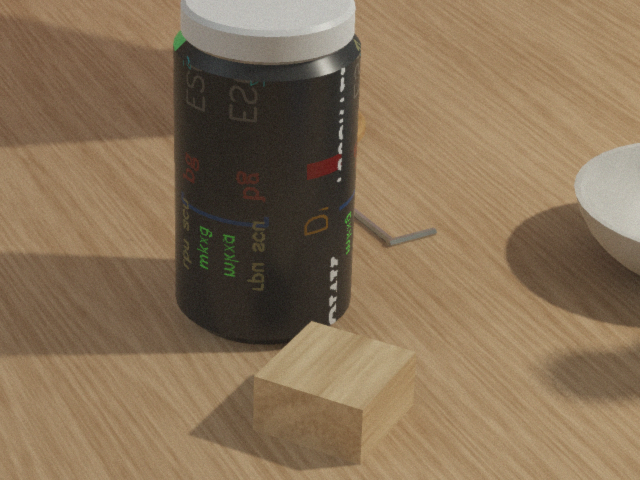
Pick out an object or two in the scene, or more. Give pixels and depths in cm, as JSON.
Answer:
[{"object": "jar", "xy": [265, 164], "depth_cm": 77.0}, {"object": "block", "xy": [334, 391], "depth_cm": 74.0}]

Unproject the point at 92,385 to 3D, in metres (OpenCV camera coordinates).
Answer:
(-0.095, 0.061, 0.786)

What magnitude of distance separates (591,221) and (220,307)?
17.9 centimetres

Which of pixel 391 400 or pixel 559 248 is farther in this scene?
pixel 559 248

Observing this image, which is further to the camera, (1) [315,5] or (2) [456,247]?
(2) [456,247]

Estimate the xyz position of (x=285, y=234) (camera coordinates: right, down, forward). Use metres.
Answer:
(-0.014, -0.002, 0.786)

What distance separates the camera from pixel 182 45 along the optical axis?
30.51 inches

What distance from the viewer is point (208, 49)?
758 millimetres

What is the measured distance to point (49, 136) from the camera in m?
0.996

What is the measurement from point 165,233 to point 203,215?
117mm

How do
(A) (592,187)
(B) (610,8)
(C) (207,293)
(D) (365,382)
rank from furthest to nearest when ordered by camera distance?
(B) (610,8), (A) (592,187), (C) (207,293), (D) (365,382)

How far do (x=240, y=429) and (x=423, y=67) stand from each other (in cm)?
38.8

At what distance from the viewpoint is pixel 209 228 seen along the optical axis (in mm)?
792

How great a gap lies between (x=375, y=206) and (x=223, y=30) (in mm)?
209

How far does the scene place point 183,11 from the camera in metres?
0.767

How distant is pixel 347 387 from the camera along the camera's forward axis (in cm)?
74.3

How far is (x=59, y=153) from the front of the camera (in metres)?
0.979

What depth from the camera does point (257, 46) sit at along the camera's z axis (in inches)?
29.45
